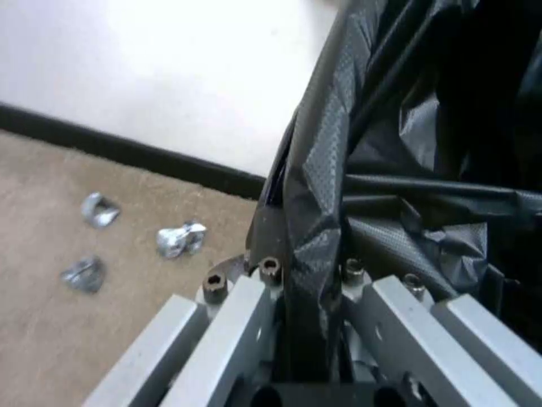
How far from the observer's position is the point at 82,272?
1.596ft

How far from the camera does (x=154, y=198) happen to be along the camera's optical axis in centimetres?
58.6

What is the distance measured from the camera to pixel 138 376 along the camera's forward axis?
6.7 centimetres

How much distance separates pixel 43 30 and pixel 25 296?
328mm

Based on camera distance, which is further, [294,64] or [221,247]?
[221,247]

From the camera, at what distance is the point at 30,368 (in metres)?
0.411

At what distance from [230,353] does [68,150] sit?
2.252 feet

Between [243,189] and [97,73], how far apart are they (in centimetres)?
32.3

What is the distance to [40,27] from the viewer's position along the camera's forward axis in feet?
1.465

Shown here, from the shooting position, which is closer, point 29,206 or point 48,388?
point 48,388

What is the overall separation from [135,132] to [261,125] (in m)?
0.260

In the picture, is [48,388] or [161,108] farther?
[161,108]

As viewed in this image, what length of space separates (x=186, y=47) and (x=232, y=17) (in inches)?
3.54

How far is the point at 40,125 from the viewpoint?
56.4 centimetres

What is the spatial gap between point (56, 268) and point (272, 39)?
1.557 feet

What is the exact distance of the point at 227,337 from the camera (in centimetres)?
7.3

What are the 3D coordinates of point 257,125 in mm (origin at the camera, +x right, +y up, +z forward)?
(-24, 116, 538)

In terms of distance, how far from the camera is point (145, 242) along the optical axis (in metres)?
0.537

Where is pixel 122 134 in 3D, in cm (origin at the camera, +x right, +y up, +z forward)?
(-30.5, 10.9, 57.1)

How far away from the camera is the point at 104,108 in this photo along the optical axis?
535mm

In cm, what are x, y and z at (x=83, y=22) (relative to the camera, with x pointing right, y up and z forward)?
(-29.6, 21.7, 43.7)
